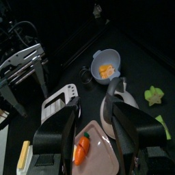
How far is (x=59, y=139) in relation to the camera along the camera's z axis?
0.238 feet

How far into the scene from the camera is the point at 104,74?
42.0cm

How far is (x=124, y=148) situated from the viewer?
10.5 cm

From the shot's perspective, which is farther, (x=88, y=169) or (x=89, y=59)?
(x=89, y=59)

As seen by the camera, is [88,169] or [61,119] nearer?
[61,119]

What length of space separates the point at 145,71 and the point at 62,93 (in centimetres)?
33.8

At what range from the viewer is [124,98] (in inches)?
11.89

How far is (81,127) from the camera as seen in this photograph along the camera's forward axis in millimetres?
395

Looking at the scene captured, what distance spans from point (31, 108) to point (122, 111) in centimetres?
59.3

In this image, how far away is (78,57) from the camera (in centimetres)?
60.6

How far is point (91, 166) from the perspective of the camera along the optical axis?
0.321 meters

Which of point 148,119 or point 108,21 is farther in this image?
point 108,21

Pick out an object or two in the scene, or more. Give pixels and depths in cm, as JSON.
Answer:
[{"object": "carrot", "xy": [82, 147], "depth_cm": 33.0}, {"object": "white rack", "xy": [59, 103], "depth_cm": 40.5}]

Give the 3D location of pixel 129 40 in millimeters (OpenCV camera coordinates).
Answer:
(189, -158, 488)

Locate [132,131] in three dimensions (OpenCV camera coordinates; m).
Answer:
(0.035, 0.026, 0.084)

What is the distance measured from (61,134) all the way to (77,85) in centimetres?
43.3

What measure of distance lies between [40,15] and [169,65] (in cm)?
61.5

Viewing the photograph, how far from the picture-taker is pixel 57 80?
572 millimetres
